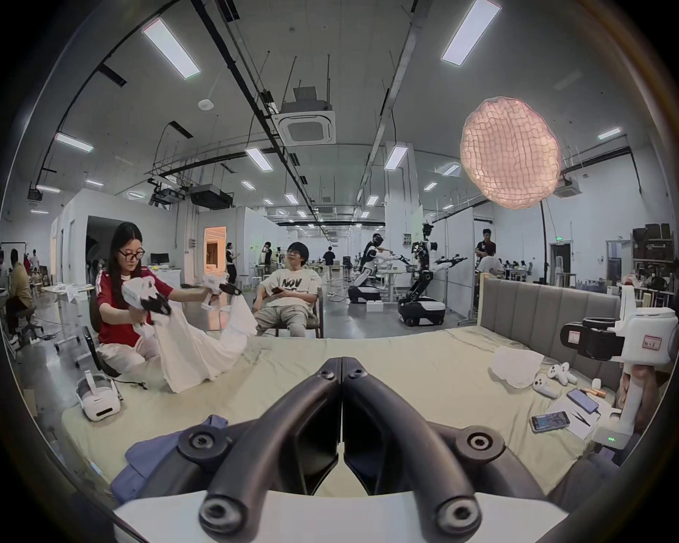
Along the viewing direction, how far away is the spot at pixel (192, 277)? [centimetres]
Approximately 627cm
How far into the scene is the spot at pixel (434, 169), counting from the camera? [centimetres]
Approximately 675cm
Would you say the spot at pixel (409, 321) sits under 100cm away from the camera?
No
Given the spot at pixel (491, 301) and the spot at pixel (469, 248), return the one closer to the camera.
The spot at pixel (491, 301)
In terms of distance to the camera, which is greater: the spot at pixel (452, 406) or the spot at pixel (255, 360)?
The spot at pixel (255, 360)
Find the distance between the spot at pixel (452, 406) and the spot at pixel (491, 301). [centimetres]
Approximately 92cm
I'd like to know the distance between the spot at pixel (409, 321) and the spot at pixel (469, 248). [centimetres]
Approximately 147cm
